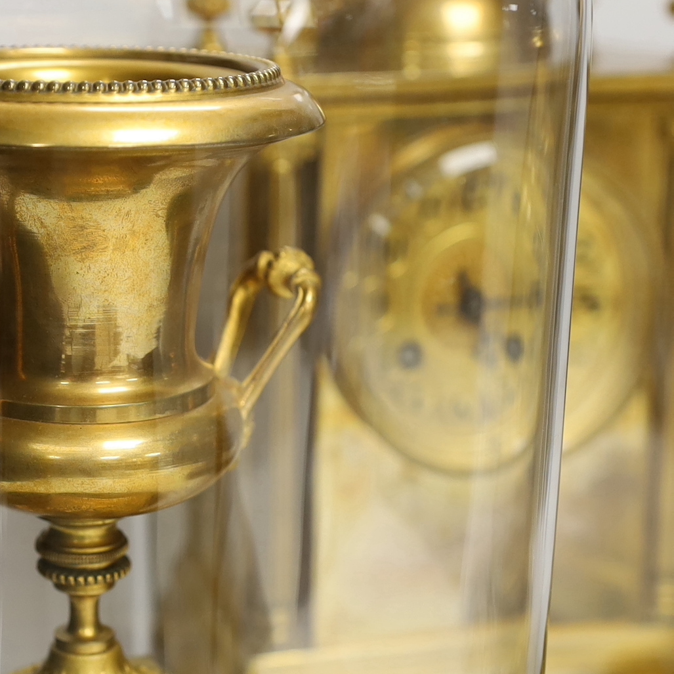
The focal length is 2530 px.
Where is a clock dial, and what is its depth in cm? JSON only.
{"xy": [480, 307], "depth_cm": 72.1}
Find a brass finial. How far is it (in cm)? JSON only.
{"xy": [277, 3], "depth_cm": 67.7}
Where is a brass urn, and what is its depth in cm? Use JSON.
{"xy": [84, 333], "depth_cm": 61.7}
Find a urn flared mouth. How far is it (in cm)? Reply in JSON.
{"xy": [82, 100], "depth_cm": 58.1}
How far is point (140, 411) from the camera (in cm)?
62.4
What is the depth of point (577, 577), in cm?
83.2
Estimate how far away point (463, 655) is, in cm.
70.6
